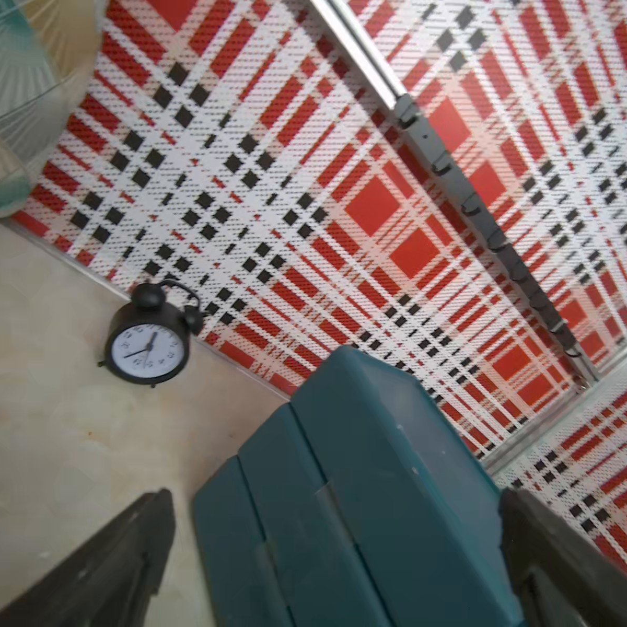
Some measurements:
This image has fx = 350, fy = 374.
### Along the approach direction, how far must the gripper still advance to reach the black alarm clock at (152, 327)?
About 28 cm

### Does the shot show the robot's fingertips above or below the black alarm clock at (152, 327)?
Below

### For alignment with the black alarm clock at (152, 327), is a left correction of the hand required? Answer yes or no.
Yes

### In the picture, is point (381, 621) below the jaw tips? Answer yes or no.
Yes

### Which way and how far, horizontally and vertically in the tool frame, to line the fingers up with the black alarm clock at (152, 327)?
Left by 20 cm / down by 11 cm

